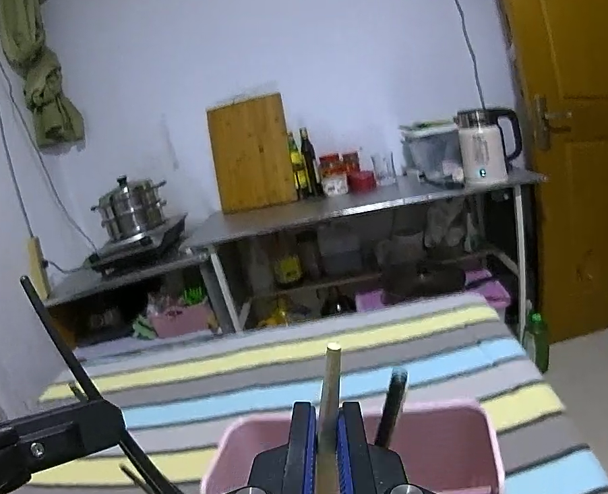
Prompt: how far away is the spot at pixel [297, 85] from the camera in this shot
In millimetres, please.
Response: 1531

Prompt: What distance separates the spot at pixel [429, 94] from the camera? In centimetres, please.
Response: 151.1

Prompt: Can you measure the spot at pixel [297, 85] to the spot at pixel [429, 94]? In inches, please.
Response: 20.1

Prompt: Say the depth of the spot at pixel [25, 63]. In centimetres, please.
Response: 135.2

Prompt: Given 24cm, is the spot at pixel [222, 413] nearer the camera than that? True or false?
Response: false

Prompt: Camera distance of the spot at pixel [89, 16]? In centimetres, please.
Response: 143.5

